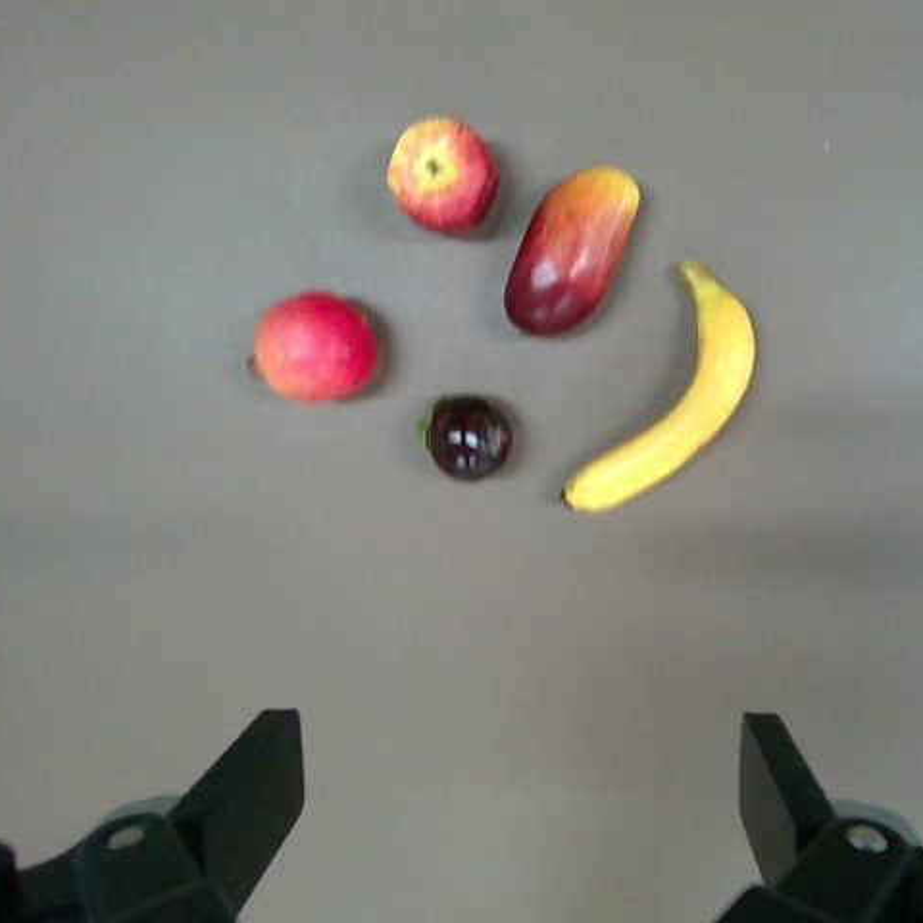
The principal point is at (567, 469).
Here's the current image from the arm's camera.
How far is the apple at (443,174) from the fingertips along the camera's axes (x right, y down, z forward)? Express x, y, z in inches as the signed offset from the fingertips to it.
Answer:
(-2.7, -9.7, 11.8)
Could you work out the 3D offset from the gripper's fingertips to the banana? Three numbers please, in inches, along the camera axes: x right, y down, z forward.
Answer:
(2.6, -2.8, 13.7)
